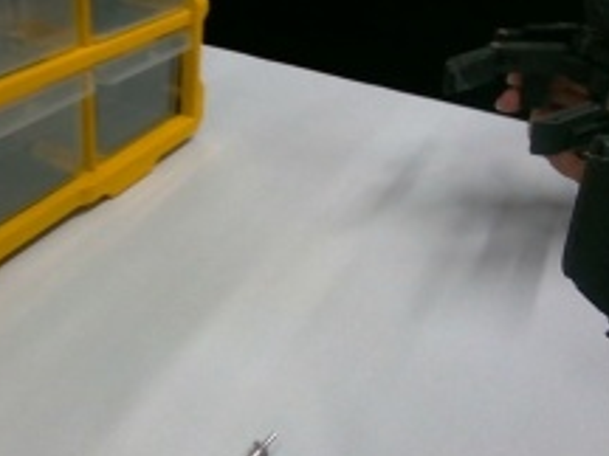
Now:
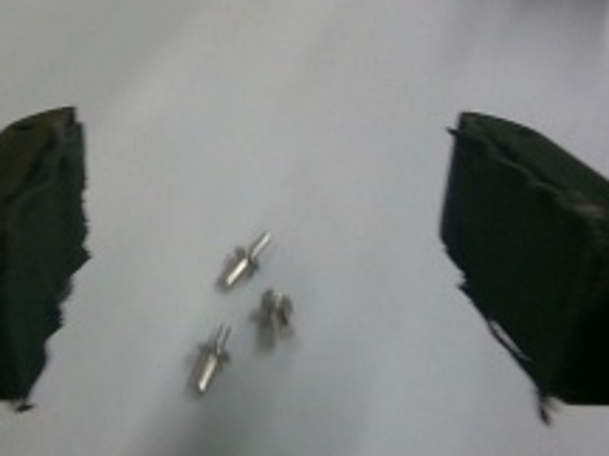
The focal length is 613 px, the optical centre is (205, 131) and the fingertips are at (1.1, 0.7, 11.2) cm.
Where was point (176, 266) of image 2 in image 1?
[215, 451]
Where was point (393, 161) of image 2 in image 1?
[366, 390]
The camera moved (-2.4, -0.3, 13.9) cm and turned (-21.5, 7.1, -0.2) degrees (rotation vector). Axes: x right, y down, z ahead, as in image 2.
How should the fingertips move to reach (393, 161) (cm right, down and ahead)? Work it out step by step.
Match in image 1: (366, 390)
Lens distortion: small
Without the rotation = (366, 390) rotated by (21.5, -7.1, 0.2) degrees = (277, 143)
Parallax in x = 277 - 393 = -116 px
Pixels from centre = 277 - 205 = 72 px
Depth = (focal length · move right - pixels from centre · move ahead) / parallax = (613 · (-2.4) - 72 · 13.9) / (-116) = (-1471.2 - 1000.8) / (-116) = -2472 / (-116) = 21.3 cm
Right of the camera = (x - centre x) · depth / focal length = (393 - 205) · 21.3 / 613 = 6.5 cm
Down from the camera = (y - centre y) · depth / focal length = (161 - 131) · 21.3 / 613 = 1.0 cm
Offset = (right, down, depth) - fingertips = (6.5, 1.0, 21.3) - (1.1, 0.7, 11.2) = (5.4, 0.3, 10.1) cm
Would closing now pinch that exact spot? no
